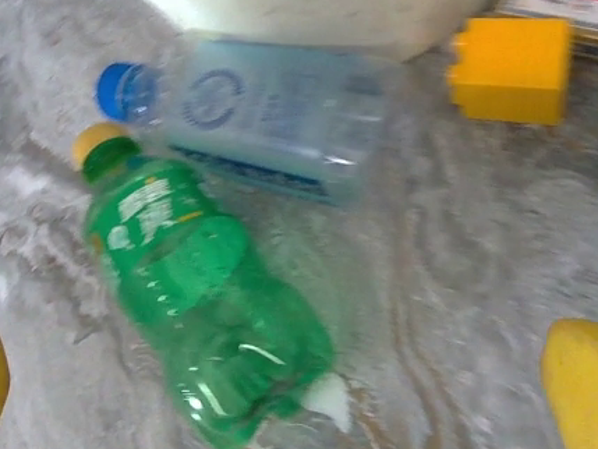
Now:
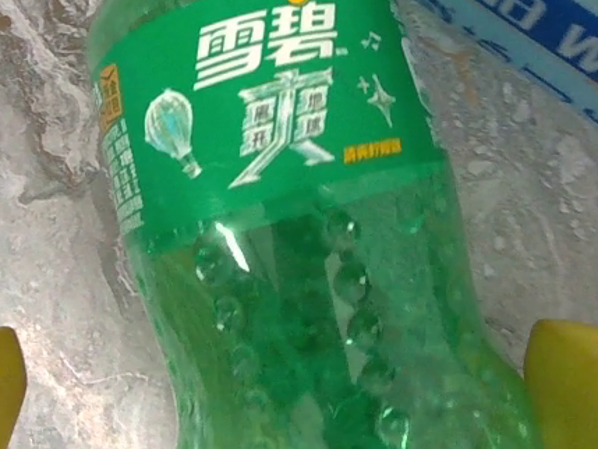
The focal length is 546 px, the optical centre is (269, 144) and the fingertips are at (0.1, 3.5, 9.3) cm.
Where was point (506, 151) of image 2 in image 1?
[287, 226]
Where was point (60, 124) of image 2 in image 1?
[87, 298]
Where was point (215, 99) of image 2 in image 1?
[130, 222]
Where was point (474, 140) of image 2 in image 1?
[271, 227]
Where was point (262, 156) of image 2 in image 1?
[152, 231]
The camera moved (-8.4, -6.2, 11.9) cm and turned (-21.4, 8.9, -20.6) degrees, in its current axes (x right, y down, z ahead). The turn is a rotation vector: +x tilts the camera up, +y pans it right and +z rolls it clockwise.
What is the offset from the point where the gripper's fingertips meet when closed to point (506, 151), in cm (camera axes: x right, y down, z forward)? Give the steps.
Match in image 1: (287, 226)
Lens distortion: small
Corrected for the turn = (287, 226) rotated by (21.4, -8.9, 20.6) degrees = (209, 9)
Disparity in x = 209 - 506 = -297 px
Pixels from centre = 209 - 269 = -60 px
Depth = (focal length * move right - pixels from centre * move ahead) / disparity = (546 * (-8.4) - (-60) * 11.9) / (-297) = (-4586.4 - (-714)) / (-297) = -3872.4 / (-297) = 13.0 cm
Right of the camera = (x - centre x) * depth / focal length = (506 - 269) * 13.0 / 546 = 5.6 cm
Down from the camera = (y - centre y) * depth / focal length = (151 - 144) * 13.0 / 546 = 0.2 cm
Offset = (right, down, depth) - fingertips = (5.6, 0.2, 13.0) - (0.1, 3.5, 9.3) = (5.5, -3.3, 3.7) cm
Would the fingertips close on that exact spot? no
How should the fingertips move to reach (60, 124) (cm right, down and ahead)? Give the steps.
Match in image 1: (87, 298)
Lens distortion: small
Corrected for the turn = (87, 298) rotated by (21.4, -8.9, 20.6) degrees = (-18, 3)
Disparity in y = 3 - 124 = -121 px
Pixels from centre = 3 - 144 = -141 px
Depth = (focal length * move down - pixels from centre * move ahead) / disparity = (546 * (-6.2) - (-141) * 11.9) / (-121) = (-3385.2 - (-1677.9)) / (-121) = -1707.3 / (-121) = 14.1 cm
Right of the camera = (x - centre x) * depth / focal length = (60 - 269) * 14.1 / 546 = -5.4 cm
Down from the camera = (y - centre y) * depth / focal length = (124 - 144) * 14.1 / 546 = -0.5 cm
Offset = (right, down, depth) - fingertips = (-5.4, -0.5, 14.1) - (0.1, 3.5, 9.3) = (-5.5, -4.0, 4.8) cm
Would the fingertips close on that exact spot? no
